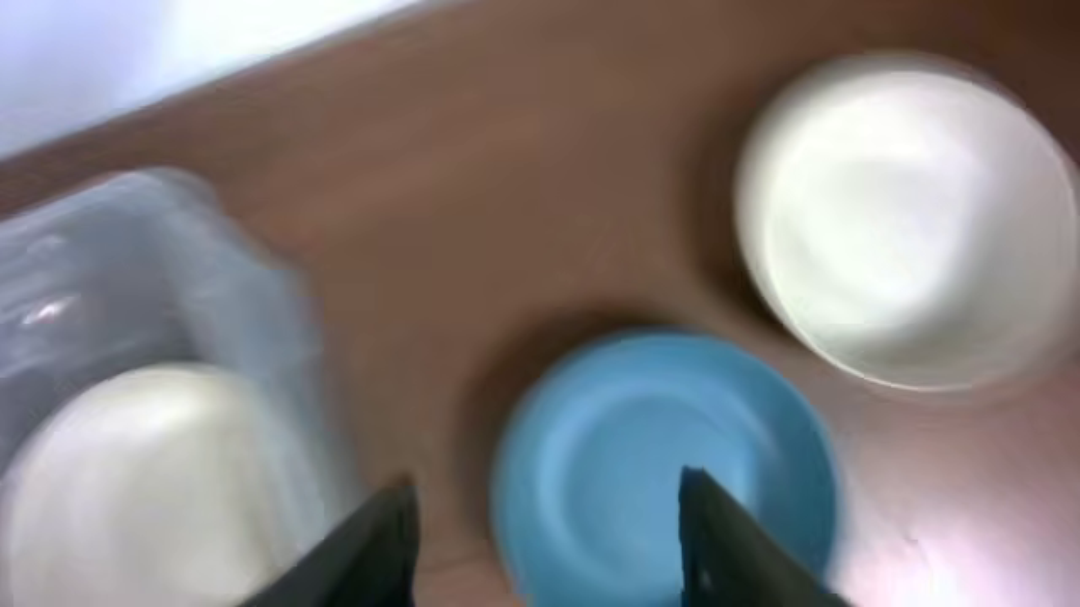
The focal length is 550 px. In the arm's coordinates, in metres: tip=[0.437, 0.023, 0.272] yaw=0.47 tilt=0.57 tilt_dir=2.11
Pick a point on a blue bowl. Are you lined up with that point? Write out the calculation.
Blue bowl: at (658, 403)
Going straight down, the gripper lands at: (553, 411)
Offset right in the picture ~ 0.069 m
Offset up in the picture ~ 0.005 m
Picture right, in the arm's axes = (cos(yaw), sin(yaw)) = (cos(0.47), sin(0.47)) = (0.892, 0.453)
Picture up, in the arm's axes = (-sin(yaw), cos(yaw)) = (-0.453, 0.892)
Move = offset right * picture right + offset up * picture up = 0.069 * (0.892, 0.453) + 0.005 * (-0.453, 0.892) = (0.059, 0.036) m
Goal = tip + move = (0.437, 0.023) + (0.059, 0.036) = (0.496, 0.059) m
Distance to move = sqrt(0.059**2 + 0.036**2) = 0.069 m
Lined up (within 0.02 m)? 0.069 >= 0.02, so no
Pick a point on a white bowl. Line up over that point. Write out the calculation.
White bowl: at (905, 184)
Going straight down, the gripper lands at: (553, 411)
Offset right in the picture ~ 0.243 m
Offset up in the picture ~ 0.156 m
Picture right, in the arm's axes = (cos(yaw), sin(yaw)) = (cos(0.47), sin(0.47)) = (0.892, 0.453)
Picture up, in the arm's axes = (-sin(yaw), cos(yaw)) = (-0.453, 0.892)
Move = offset right * picture right + offset up * picture up = 0.243 * (0.892, 0.453) + 0.156 * (-0.453, 0.892) = (0.146, 0.249) m
Goal = tip + move = (0.437, 0.023) + (0.146, 0.249) = (0.583, 0.272) m
Distance to move = sqrt(0.146**2 + 0.249**2) = 0.289 m
Lined up to begin with (within 0.02 m)? 0.289 >= 0.02, so no
